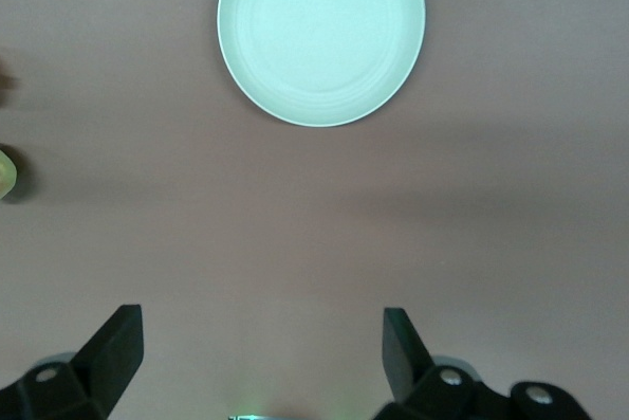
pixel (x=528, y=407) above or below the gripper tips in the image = below
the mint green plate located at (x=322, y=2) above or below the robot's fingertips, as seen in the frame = above
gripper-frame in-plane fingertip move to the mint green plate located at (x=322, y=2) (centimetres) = 4.7 to the right, then 20.9 up
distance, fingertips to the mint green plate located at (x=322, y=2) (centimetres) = 38.4
